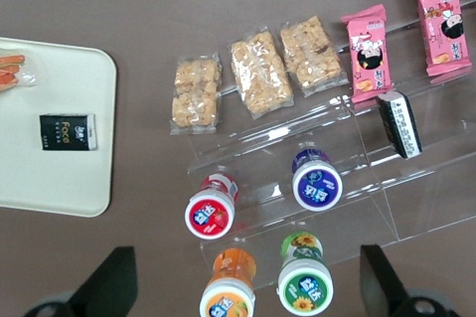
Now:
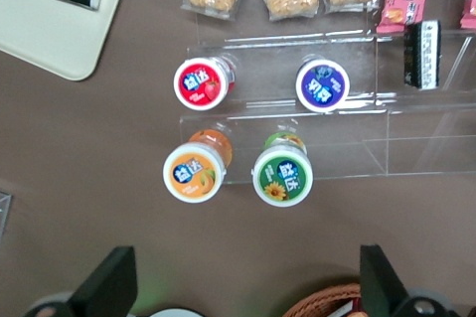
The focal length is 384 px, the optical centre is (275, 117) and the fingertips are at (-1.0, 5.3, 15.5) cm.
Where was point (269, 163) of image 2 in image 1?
[290, 283]
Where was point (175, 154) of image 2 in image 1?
[207, 296]
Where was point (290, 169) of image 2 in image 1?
[310, 283]
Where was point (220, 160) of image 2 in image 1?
[246, 290]
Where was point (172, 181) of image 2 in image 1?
out of view
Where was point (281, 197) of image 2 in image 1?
[310, 307]
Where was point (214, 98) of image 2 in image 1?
[225, 225]
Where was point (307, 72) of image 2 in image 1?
[300, 179]
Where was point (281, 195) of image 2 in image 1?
[309, 306]
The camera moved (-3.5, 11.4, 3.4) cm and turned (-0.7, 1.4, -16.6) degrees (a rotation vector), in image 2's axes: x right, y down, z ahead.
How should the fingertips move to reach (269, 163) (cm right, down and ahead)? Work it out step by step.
Same point in image 1: (290, 283)
Lens distortion: small
With the camera's turn undone = (290, 283) rotated by (0.7, -1.4, 16.6) degrees = (234, 274)
Shift in y = 274 − 163 = 111 px
Pixels from centre = 274 − 117 = 157 px
Depth = (focal length × move down − pixels from centre × move ahead) ÷ shift = (384 × 11.4 − 157 × 3.4) ÷ 111 = (4377.6 − 533.8) ÷ 111 = 3843.8 ÷ 111 = 34.6 cm
Right of the camera = (x − centre x) × depth ÷ focal length = (269 − 275) × 34.6 ÷ 384 = -0.5 cm
Down from the camera = (y − centre y) × depth ÷ focal length = (163 − 117) × 34.6 ÷ 384 = 4.1 cm
Offset = (right, down, depth) − fingertips = (-0.5, 4.1, 34.6) − (-1.0, 5.3, 15.5) = (0.5, -1.2, 19.1) cm
Would closing now pinch that exact spot? no
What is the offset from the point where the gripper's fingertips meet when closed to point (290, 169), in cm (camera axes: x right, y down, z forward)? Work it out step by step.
Same point in image 1: (310, 283)
Lens distortion: small
With the camera's turn undone = (310, 283) rotated by (0.7, -1.4, 16.6) degrees = (253, 279)
Shift in y = 279 − 169 = 110 px
Pixels from centre = 279 − 117 = 162 px
Depth = (focal length × move down − pixels from centre × move ahead) ÷ shift = (384 × 11.4 − 162 × 3.4) ÷ 110 = (4377.6 − 550.8) ÷ 110 = 3826.8 ÷ 110 = 34.8 cm
Right of the camera = (x − centre x) × depth ÷ focal length = (290 − 275) × 34.8 ÷ 384 = 1.4 cm
Down from the camera = (y − centre y) × depth ÷ focal length = (169 − 117) × 34.8 ÷ 384 = 4.7 cm
Offset = (right, down, depth) − fingertips = (1.4, 4.7, 34.8) − (-1.0, 5.3, 15.5) = (2.4, -0.6, 19.3) cm
Would closing now pinch that exact spot? no
